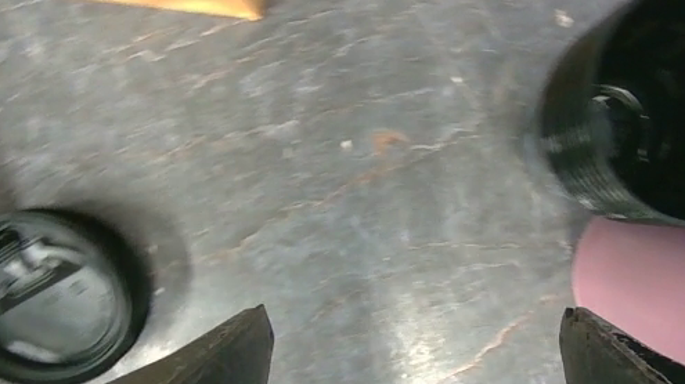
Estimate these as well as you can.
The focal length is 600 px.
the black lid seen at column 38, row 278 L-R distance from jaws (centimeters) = 19.2 to the left
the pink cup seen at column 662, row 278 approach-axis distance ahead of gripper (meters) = 0.071
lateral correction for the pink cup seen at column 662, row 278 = right
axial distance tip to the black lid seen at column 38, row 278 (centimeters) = 9.8
